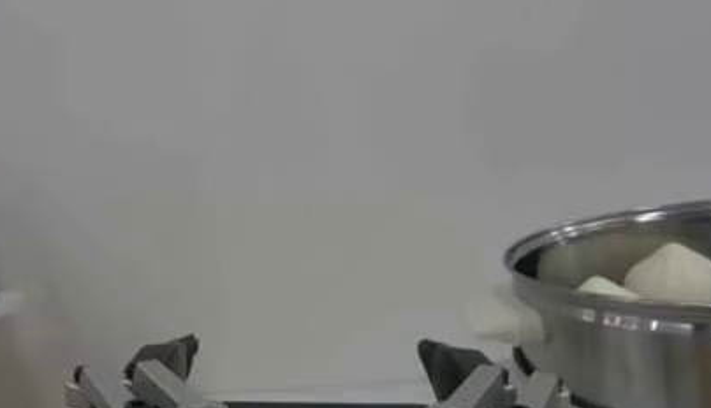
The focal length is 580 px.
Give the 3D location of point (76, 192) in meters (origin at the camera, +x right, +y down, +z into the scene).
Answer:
(-0.408, -0.017, 0.805)

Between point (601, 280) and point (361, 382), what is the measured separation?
423 millimetres

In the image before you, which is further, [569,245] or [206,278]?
[206,278]

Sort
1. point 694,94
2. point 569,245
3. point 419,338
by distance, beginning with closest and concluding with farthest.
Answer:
point 569,245 < point 694,94 < point 419,338

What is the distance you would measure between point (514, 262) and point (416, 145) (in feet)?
1.00

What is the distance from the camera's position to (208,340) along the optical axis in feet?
2.68

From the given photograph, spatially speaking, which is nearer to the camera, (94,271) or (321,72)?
(321,72)

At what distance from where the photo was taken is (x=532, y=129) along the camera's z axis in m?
0.72

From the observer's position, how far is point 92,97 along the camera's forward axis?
77.9 centimetres

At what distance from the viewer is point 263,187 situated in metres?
0.77

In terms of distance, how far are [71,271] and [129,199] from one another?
0.15 metres

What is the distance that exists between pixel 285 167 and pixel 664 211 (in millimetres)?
431

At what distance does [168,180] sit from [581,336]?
1.935 ft

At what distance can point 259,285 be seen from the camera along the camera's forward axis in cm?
79.5

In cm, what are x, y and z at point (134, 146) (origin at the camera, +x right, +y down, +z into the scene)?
(-31.1, -8.0, 78.4)

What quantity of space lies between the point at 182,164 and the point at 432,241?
35.2 centimetres

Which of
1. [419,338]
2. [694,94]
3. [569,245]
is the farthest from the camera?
[419,338]

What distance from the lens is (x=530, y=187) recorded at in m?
0.73

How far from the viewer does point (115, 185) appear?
31.36 inches

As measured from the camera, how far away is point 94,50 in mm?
767

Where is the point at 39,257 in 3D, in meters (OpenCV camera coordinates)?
(-0.482, 0.082, 0.831)

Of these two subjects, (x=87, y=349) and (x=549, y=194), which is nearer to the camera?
(x=549, y=194)

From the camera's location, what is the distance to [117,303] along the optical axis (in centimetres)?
82.8
